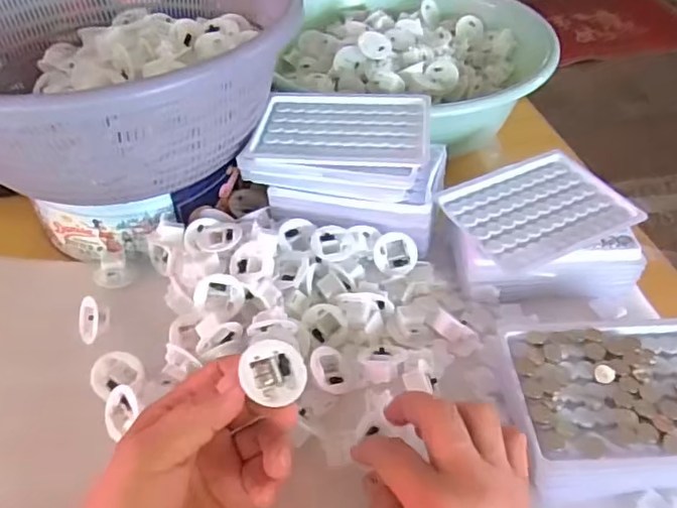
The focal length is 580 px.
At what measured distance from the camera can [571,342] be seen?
0.360m

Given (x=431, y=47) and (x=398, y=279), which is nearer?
(x=398, y=279)

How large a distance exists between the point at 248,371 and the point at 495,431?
0.418 ft

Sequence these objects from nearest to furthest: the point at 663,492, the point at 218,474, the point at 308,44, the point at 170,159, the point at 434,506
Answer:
the point at 434,506, the point at 218,474, the point at 663,492, the point at 170,159, the point at 308,44

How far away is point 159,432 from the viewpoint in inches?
10.42

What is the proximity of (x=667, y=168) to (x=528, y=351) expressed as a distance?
60.32 inches

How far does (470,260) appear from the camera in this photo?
42.2cm

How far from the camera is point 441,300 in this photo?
431mm

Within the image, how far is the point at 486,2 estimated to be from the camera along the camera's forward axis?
2.138ft

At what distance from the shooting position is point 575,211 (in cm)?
43.8

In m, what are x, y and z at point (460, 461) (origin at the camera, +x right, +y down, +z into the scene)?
(0.059, 0.099, 0.276)

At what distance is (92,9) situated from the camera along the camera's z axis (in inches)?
20.54

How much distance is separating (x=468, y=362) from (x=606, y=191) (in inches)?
7.17

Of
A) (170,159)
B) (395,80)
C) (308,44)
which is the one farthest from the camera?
(308,44)

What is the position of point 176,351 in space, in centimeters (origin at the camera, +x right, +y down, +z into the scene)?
(-10.5, 6.3, 37.5)

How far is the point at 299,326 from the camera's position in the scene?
0.388 meters

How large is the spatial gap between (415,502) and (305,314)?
166mm

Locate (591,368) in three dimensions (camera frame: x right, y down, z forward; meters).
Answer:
(0.154, 0.069, 0.350)

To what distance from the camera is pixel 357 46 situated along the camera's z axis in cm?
55.7

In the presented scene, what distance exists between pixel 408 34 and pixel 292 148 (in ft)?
0.834

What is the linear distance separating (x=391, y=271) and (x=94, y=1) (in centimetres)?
36.3

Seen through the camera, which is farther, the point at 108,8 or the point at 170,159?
the point at 108,8

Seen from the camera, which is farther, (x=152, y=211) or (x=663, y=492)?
(x=152, y=211)
